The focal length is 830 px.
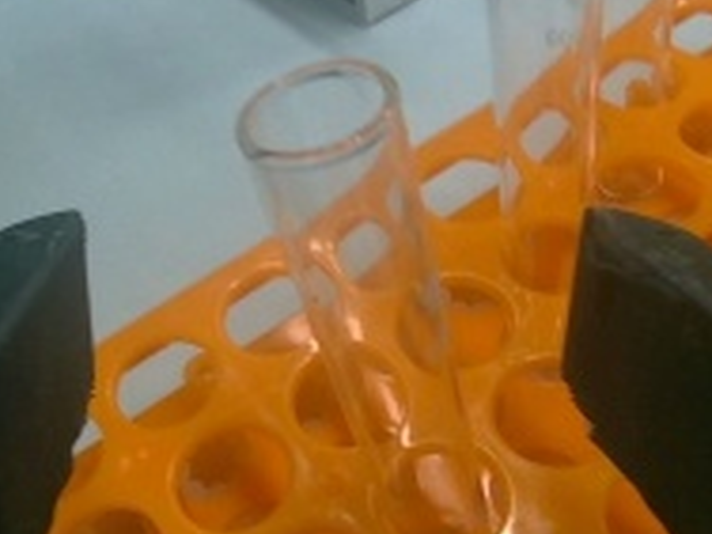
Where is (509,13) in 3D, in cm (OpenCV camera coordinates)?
(2.0, -3.3, 11.1)

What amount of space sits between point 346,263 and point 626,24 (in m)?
0.13

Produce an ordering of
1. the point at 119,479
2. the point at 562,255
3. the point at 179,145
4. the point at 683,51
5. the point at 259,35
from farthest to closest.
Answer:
the point at 259,35 > the point at 179,145 > the point at 683,51 > the point at 562,255 > the point at 119,479

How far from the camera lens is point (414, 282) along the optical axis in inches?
3.48

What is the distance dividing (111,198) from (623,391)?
7.40 inches

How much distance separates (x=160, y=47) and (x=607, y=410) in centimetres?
24.3

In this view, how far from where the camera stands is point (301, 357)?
0.14 metres

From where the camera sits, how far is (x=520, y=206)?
0.462ft

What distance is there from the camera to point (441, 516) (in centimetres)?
12.1

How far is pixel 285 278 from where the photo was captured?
0.15 metres

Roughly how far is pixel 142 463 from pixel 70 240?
4.9cm

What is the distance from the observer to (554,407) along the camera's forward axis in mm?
131

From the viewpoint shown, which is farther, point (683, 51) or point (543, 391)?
point (683, 51)

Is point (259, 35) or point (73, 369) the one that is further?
point (259, 35)

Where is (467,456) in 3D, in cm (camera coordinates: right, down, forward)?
(1.6, 2.8, 12.2)

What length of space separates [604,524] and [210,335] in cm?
7.0

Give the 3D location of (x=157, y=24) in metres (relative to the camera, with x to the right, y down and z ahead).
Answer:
(-0.075, -0.091, 0.304)

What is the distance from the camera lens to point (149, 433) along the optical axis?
0.13 metres

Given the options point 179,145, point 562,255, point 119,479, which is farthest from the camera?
point 179,145

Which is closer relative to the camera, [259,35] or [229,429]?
[229,429]

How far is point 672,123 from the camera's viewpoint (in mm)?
165

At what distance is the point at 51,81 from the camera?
28.8cm
